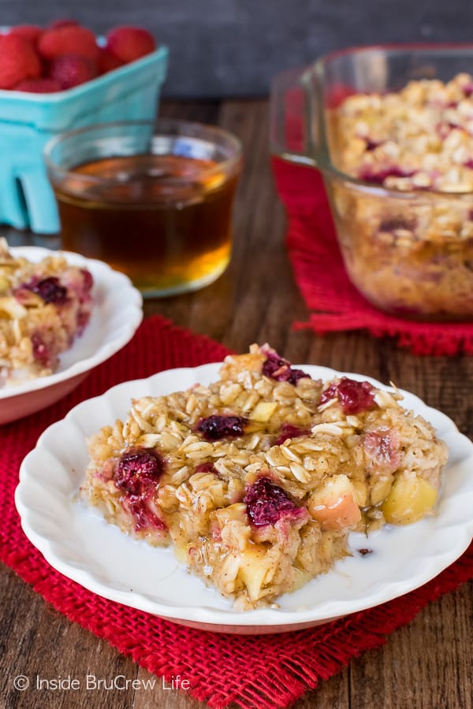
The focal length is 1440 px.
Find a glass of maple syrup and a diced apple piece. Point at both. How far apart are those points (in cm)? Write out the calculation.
Glass of maple syrup: at (149, 199), depth ≈ 60.2 cm
Diced apple piece: at (408, 500), depth ≈ 43.8 cm
Offset in the image plane ≈ 14.1 cm
Depth offset = 60.2 − 43.8 = 16.4 cm
Straight-line distance = √(offset in the image plane² + depth offset²) = √(14.1² + 16.4²) = 21.6 cm
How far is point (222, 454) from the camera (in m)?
0.435
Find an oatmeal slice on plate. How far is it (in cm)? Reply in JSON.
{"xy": [265, 474], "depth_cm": 42.4}
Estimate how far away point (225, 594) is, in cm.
41.3
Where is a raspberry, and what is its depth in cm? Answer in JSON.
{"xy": [68, 42], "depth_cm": 66.8}
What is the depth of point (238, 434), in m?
0.450
